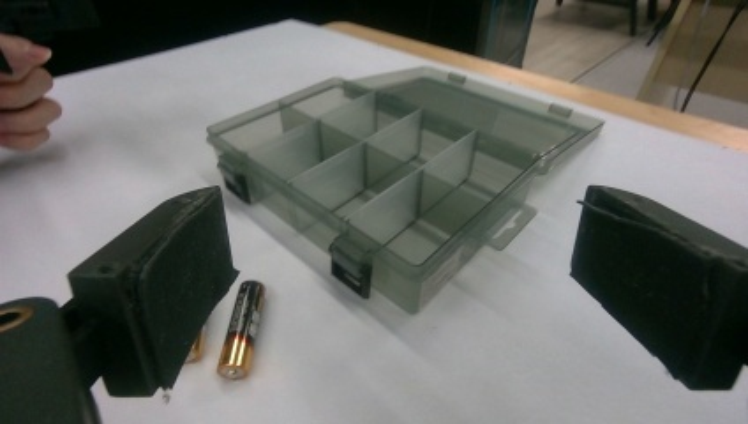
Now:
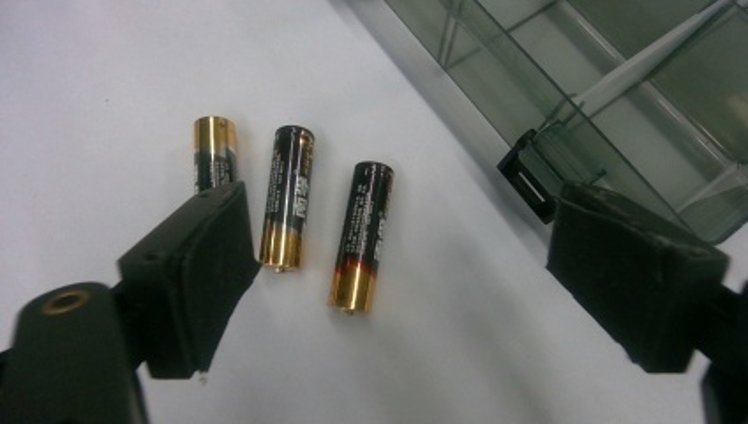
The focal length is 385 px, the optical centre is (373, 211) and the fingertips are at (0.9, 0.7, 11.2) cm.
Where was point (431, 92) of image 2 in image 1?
[292, 245]
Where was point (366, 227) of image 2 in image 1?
[243, 315]
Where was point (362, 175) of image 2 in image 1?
[242, 288]
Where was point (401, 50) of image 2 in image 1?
[273, 227]
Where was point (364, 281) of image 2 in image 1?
[240, 347]
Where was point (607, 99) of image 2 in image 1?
[397, 230]
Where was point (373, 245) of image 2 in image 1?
[248, 326]
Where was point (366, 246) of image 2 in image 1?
[242, 326]
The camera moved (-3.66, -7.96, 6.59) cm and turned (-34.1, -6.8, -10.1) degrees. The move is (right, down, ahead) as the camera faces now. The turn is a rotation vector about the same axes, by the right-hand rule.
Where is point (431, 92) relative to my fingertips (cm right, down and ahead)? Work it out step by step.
In image 1: (292, 245)
Lens distortion: small
Without the rotation = (292, 245) rotated by (34.1, 6.8, 10.1) degrees = (349, -14)
Parallax in y = -14 - 92 = -106 px
Pixels from centre = -14 - 211 = -225 px
Depth = (focal length * move down - pixels from centre * move ahead) / parallax = (385 * (-7.96) - (-225) * 6.59) / (-106) = (-3064.6 - (-1482.75)) / (-106) = -1581.85 / (-106) = 14.9 cm
Right of the camera = (x - centre x) * depth / focal length = (431 - 373) * 14.9 / 385 = 2.2 cm
Down from the camera = (y - centre y) * depth / focal length = (92 - 211) * 14.9 / 385 = -4.6 cm
From the fingertips = (right, down, depth) - fingertips = (2.2, -4.6, 14.9) - (0.9, 0.7, 11.2) = (1.3, -5.3, 3.7) cm
Between the fingers? no
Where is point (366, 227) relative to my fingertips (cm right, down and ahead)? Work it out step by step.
In image 1: (243, 315)
Lens distortion: small
Without the rotation = (243, 315) rotated by (34.1, 6.8, 10.1) degrees = (294, 59)
Parallax in y = 59 - 227 = -168 px
Pixels from centre = 59 - 211 = -152 px
Depth = (focal length * move down - pixels from centre * move ahead) / parallax = (385 * (-7.96) - (-152) * 6.59) / (-168) = (-3064.6 - (-1001.68)) / (-168) = -2062.92 / (-168) = 12.3 cm
Right of the camera = (x - centre x) * depth / focal length = (366 - 373) * 12.3 / 385 = -0.2 cm
Down from the camera = (y - centre y) * depth / focal length = (227 - 211) * 12.3 / 385 = 0.5 cm
From the fingertips = (right, down, depth) - fingertips = (-0.2, 0.5, 12.3) - (0.9, 0.7, 11.2) = (-1.1, -0.2, 1.1) cm
Between the fingers? maybe
